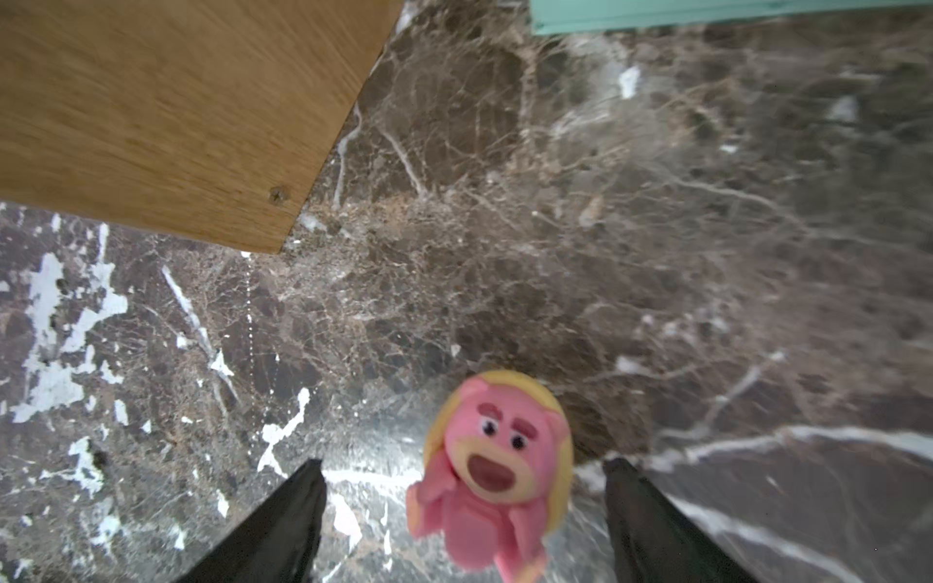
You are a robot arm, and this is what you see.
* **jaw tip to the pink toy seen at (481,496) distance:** 0.9 centimetres
